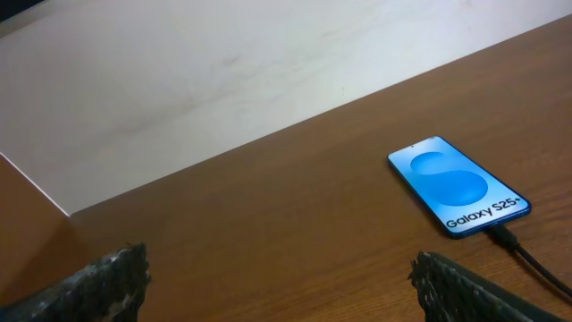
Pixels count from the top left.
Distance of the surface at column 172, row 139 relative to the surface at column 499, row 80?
Roughly 24.7 inches
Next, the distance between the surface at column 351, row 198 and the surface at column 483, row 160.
Roughly 6.3 inches
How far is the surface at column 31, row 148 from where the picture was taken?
Roughly 24.7 inches
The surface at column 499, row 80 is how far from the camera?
Roughly 18.5 inches
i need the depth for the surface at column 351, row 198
Roughly 14.7 inches
